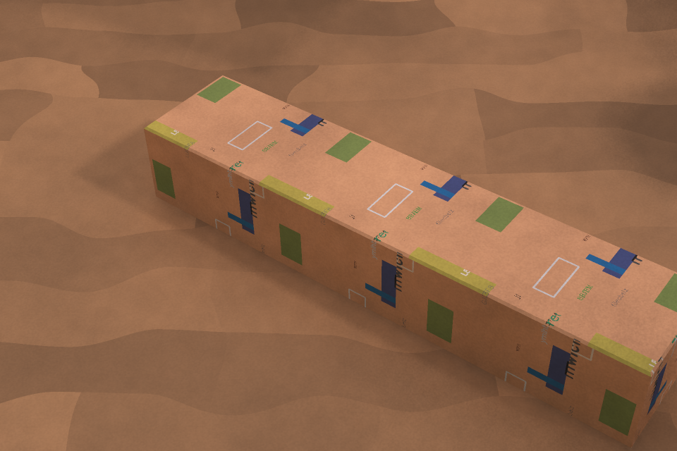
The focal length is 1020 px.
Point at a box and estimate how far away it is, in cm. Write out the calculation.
Pixel: (428, 252)
Edge pixels: (378, 314), (451, 175)
Size in the image = √((451 − 378)² + (314 − 175)²) = 157 px
Physical size ≈ 5.4 cm
Depth = focal length × physical size ÷ size in the image = 1020 × 5.4 ÷ 157 = 35.1 cm
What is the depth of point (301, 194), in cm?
34.9
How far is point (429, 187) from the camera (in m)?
0.351
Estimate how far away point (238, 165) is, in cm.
36.2
